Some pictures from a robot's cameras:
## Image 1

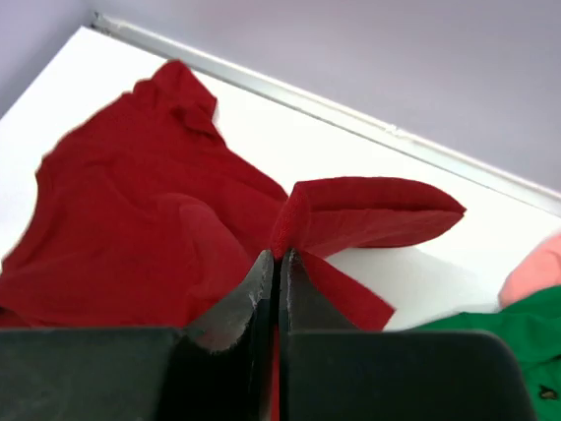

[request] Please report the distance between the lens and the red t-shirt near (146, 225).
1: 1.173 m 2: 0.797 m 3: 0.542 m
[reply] 3
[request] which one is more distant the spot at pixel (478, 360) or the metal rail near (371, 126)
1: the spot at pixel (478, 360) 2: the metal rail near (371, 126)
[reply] 2
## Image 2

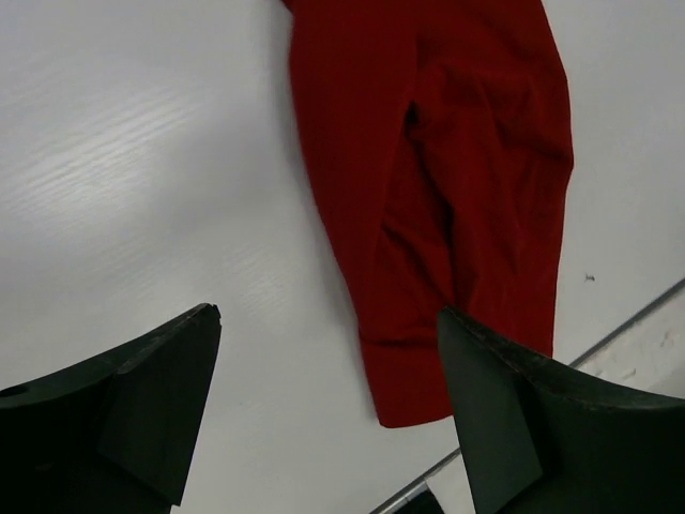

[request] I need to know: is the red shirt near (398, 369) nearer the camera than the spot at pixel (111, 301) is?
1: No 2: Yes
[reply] 1
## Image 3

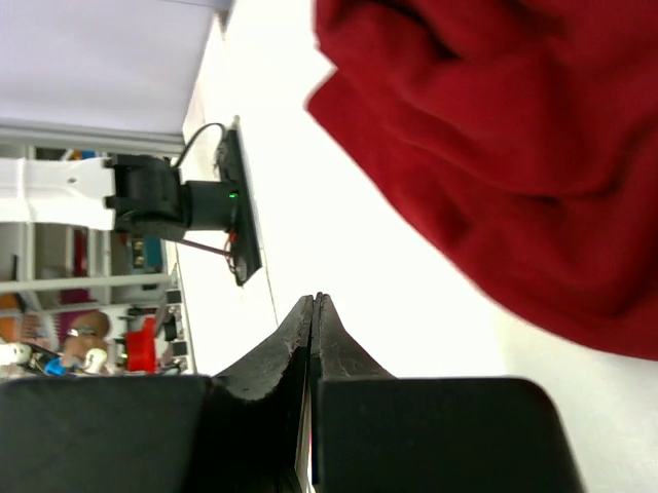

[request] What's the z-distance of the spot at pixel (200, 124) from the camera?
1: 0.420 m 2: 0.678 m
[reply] 2
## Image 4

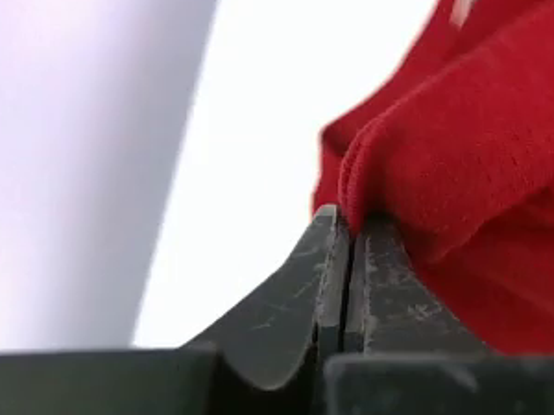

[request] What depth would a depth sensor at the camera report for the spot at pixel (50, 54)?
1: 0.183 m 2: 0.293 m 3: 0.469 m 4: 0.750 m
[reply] 2
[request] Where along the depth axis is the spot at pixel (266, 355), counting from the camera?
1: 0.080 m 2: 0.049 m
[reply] 1
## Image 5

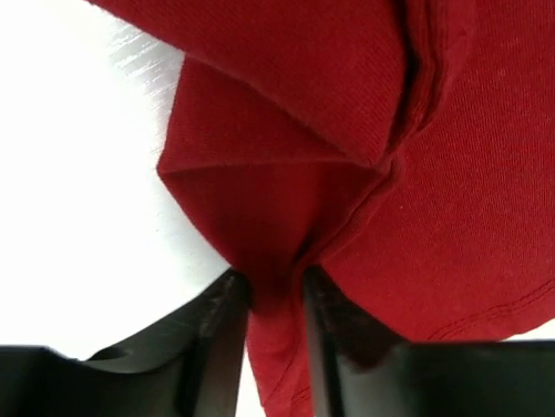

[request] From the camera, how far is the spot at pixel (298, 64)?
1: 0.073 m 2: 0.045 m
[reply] 1
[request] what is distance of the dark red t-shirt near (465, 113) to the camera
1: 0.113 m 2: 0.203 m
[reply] 1
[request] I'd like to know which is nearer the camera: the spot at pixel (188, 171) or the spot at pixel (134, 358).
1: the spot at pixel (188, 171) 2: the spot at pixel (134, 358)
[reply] 2
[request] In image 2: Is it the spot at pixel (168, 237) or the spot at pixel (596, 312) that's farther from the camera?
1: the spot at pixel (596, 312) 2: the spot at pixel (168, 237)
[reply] 1
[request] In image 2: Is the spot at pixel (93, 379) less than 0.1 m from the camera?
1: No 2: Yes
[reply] 2
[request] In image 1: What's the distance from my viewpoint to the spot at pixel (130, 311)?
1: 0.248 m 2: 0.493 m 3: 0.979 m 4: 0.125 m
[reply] 2
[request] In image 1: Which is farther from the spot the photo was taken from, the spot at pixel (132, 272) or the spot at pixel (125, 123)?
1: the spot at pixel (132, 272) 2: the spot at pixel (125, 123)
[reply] 2
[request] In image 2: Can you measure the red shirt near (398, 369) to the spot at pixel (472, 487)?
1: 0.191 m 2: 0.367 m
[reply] 1
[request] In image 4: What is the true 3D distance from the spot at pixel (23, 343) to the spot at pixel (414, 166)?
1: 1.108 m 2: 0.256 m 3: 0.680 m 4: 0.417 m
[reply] 2
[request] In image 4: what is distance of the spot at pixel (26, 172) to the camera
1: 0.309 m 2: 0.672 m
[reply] 1
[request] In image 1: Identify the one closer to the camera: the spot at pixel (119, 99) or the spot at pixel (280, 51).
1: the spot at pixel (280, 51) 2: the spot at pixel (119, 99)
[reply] 1
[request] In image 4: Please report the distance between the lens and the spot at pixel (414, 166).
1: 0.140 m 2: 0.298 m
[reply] 1
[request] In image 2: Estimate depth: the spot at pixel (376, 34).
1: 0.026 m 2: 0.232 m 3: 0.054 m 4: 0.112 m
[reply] 2
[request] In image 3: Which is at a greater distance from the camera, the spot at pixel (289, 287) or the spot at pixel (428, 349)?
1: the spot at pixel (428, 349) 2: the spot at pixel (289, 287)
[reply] 2
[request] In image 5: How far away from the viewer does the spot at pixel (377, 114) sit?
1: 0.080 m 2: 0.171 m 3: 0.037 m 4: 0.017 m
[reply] 1
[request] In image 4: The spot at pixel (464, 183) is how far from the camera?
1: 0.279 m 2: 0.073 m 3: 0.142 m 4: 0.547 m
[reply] 3
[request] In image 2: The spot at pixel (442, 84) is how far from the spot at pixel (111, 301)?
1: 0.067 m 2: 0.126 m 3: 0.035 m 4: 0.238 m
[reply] 4
